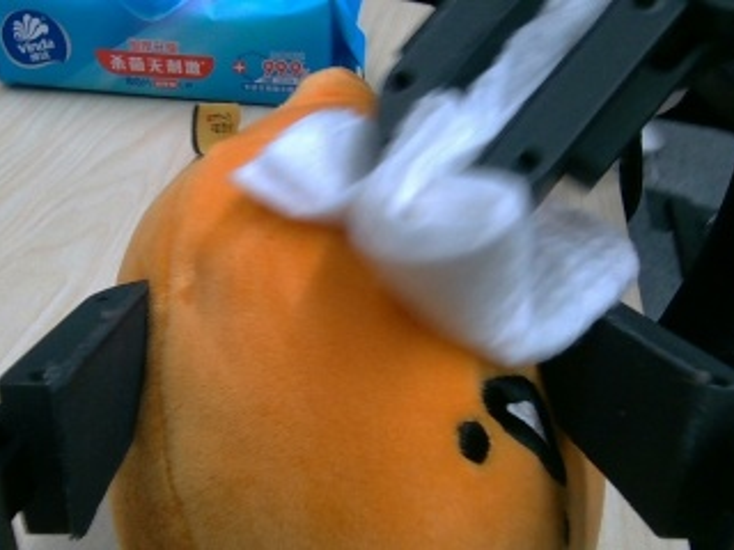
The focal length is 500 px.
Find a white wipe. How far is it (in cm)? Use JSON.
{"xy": [505, 269], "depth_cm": 6.5}
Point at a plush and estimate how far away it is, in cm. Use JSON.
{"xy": [338, 431], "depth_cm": 7.1}
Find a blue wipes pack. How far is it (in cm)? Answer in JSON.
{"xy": [214, 51], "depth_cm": 25.7}
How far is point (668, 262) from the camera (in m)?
1.159
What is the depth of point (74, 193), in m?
0.231
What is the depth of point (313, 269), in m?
0.084
